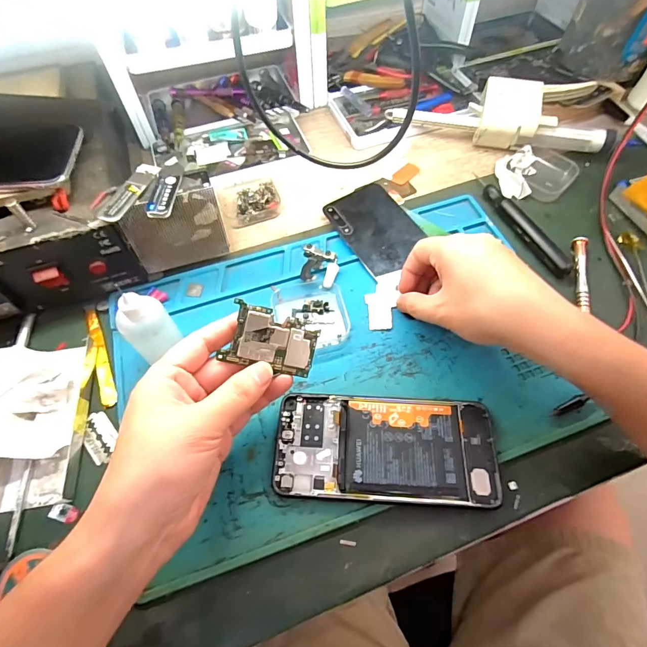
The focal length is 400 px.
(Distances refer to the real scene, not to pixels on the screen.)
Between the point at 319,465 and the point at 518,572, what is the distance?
377mm

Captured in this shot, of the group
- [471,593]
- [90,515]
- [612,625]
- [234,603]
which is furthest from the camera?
[471,593]

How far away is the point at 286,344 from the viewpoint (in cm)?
27.6

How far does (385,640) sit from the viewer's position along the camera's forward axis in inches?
17.75

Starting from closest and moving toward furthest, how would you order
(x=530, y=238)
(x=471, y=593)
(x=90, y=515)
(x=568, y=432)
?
(x=90, y=515) < (x=568, y=432) < (x=530, y=238) < (x=471, y=593)

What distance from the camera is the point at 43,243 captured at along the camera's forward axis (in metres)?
0.30

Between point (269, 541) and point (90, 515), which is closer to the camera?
point (90, 515)

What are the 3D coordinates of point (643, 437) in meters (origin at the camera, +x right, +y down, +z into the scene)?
(0.199, 0.071, 0.254)

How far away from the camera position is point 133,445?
216 mm

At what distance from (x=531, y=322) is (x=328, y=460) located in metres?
0.17

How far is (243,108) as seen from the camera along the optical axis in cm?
49.1

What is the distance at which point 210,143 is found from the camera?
0.48 m

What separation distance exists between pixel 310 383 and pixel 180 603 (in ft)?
0.55

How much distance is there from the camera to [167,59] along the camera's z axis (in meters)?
0.43

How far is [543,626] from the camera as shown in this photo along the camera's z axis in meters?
0.46

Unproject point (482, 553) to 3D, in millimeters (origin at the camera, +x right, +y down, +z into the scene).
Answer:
(209, 301, 541)

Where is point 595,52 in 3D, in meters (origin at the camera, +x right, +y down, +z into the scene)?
(0.337, -0.337, 0.487)

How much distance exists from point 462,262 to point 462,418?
0.12 metres

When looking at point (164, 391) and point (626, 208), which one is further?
point (626, 208)

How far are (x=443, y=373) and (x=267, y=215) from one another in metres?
0.24

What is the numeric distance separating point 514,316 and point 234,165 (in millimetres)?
356

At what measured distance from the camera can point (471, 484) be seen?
0.28 m

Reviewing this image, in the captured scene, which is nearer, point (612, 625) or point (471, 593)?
point (612, 625)
